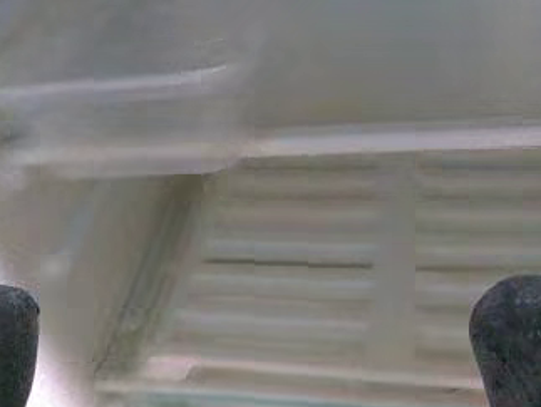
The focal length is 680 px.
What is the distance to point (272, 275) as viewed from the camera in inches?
17.11

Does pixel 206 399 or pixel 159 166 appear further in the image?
pixel 206 399

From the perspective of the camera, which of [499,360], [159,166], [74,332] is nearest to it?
[499,360]

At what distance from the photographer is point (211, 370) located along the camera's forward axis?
1.278ft

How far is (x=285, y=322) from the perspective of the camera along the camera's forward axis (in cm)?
40.5

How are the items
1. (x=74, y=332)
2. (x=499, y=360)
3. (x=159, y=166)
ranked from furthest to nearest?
(x=74, y=332)
(x=159, y=166)
(x=499, y=360)

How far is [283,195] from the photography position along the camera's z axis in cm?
49.4

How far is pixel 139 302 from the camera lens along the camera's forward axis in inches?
16.95

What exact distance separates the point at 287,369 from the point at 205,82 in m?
0.198

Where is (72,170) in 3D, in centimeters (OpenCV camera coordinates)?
(-8.4, -1.4, 28.3)

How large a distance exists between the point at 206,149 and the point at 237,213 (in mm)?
231

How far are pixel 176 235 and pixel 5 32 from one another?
20.3cm

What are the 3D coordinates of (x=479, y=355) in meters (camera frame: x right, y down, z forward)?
(0.030, 0.022, 0.100)

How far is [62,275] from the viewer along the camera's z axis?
14.14 inches

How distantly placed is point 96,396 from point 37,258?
11.1 cm

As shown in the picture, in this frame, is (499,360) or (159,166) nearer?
(499,360)

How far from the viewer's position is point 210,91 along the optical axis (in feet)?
0.797

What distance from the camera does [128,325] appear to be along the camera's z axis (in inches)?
16.50

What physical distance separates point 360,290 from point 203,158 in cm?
18.9

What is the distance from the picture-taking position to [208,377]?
388mm

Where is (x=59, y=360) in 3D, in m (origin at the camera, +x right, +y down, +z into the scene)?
(-0.116, 0.086, 0.357)

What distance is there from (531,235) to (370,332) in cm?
12.5

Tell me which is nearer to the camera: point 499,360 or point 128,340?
point 499,360
